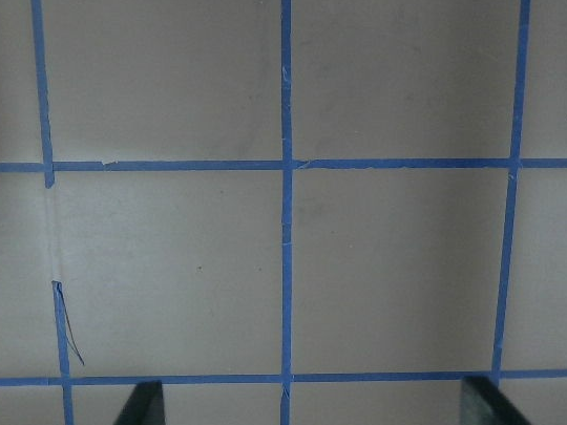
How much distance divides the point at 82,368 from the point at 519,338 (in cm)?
49.1

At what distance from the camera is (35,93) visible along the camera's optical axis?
0.481 meters

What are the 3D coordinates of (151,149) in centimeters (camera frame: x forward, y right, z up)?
(49.6, -13.5, 6.5)

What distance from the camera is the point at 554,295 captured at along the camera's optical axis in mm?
543

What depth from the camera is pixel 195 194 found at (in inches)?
19.94

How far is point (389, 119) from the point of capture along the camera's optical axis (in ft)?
1.640

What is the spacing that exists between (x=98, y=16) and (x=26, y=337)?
349 millimetres

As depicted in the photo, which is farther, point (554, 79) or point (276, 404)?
point (276, 404)

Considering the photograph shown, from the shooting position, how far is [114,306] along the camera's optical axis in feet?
1.724

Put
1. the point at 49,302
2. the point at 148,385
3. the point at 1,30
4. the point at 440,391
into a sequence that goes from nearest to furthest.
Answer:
the point at 148,385 → the point at 1,30 → the point at 49,302 → the point at 440,391

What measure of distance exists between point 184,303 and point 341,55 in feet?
1.015

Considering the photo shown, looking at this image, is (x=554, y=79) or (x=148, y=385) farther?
(x=554, y=79)

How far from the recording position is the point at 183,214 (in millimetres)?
510

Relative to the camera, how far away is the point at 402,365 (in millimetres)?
552

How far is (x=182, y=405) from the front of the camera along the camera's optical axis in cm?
55.0

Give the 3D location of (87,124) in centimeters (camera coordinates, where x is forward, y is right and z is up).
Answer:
(48.9, -19.9, 8.9)

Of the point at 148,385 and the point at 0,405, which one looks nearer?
the point at 148,385

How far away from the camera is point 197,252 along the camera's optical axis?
0.518 metres

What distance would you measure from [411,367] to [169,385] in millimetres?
274

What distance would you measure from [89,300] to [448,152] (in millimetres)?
414

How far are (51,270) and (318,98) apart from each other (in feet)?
1.100

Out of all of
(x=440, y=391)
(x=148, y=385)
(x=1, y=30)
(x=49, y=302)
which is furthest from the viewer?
(x=440, y=391)

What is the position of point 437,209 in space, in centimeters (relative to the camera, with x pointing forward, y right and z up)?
(51.9, 16.4, 0.3)
